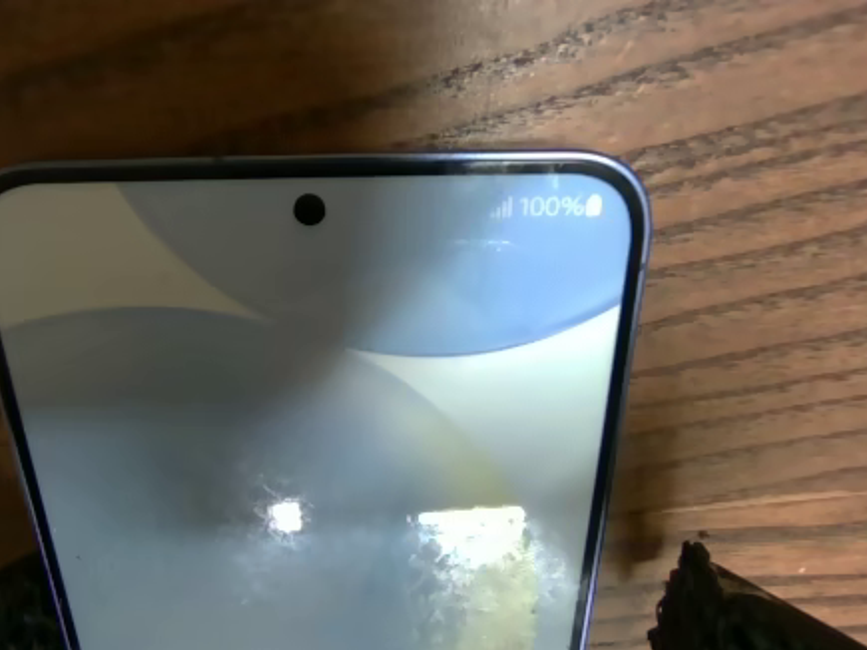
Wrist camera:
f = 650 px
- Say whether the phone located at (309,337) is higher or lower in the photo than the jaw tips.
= higher
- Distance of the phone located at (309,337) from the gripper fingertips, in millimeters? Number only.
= 42
